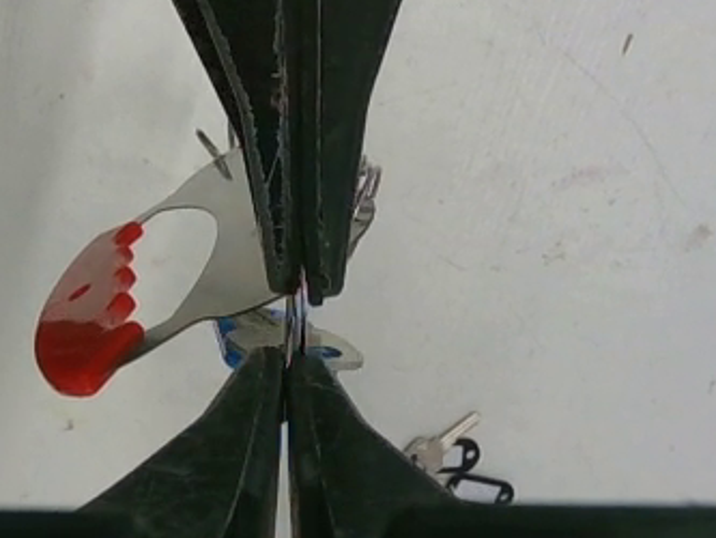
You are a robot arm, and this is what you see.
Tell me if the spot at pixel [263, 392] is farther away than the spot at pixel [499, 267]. No
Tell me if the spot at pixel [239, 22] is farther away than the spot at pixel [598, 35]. No
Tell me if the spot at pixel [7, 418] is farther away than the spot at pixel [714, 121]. No
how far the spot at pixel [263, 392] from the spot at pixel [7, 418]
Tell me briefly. Just about 37.2 centimetres.
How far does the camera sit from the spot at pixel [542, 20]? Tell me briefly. Roughly 47.1 centimetres from the viewpoint.
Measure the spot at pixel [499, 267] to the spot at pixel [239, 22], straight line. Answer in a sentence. They're about 40.1 centimetres apart.
